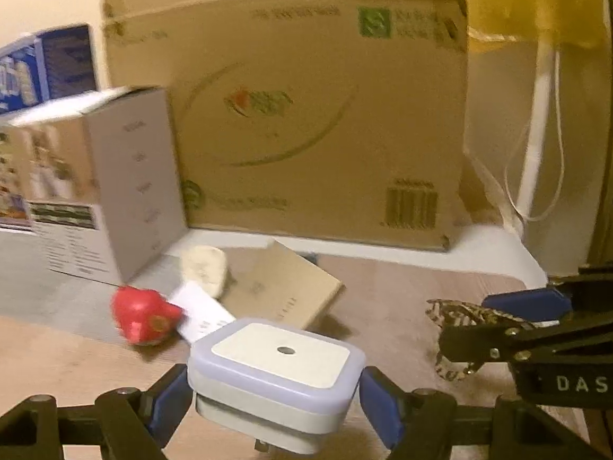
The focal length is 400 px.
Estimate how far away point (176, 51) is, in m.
0.36
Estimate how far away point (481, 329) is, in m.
0.17
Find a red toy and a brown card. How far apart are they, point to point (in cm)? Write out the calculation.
Red toy: pixel (145, 317), depth ≈ 28.9 cm
Brown card: pixel (283, 288), depth ≈ 30.1 cm
Difference in the image plane ≈ 10.7 cm
Depth difference = 30.1 − 28.9 = 1.2 cm
Straight-line distance = √(difference in the image plane² + depth difference²) = √(10.7² + 1.2²) = 10.8 cm
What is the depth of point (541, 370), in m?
0.12
